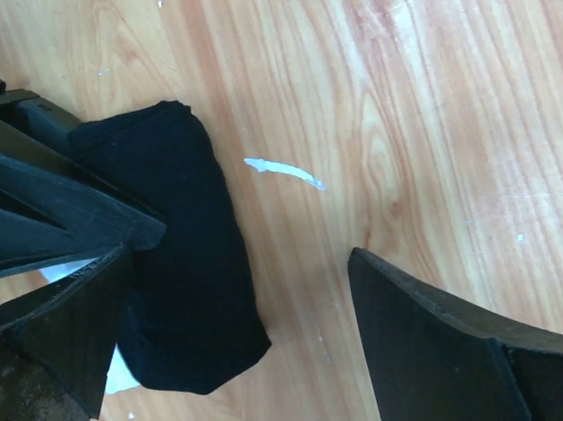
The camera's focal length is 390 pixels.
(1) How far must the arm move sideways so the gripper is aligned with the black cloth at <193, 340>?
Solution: 1.9 cm left.
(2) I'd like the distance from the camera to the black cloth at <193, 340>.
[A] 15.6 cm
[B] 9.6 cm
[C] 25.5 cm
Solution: [A] 15.6 cm
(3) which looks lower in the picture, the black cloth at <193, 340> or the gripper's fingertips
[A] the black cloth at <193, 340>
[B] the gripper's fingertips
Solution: [A] the black cloth at <193, 340>
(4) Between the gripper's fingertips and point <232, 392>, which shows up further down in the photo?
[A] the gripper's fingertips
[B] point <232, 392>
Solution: [B] point <232, 392>
